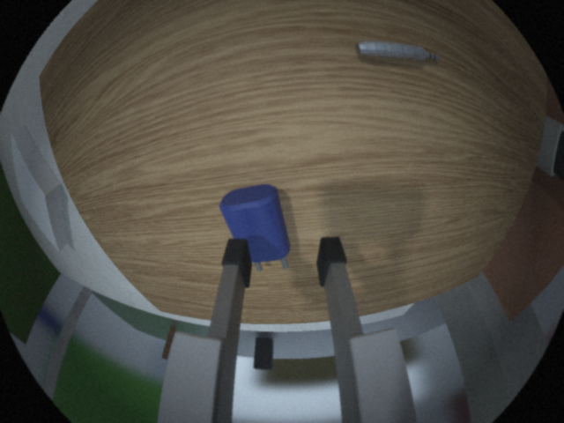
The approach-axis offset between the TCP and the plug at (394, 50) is 0.9 inches.
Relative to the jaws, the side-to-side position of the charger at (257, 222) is 0.5 inches left.
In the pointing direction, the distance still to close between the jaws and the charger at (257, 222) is 0.4 inches.
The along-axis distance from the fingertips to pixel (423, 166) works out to 1.2 inches.
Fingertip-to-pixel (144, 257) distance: 6.1 inches.
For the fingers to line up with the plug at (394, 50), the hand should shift 2.0 inches right.
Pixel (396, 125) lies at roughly 3.1 inches from the camera.
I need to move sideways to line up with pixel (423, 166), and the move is 3.5 inches right.
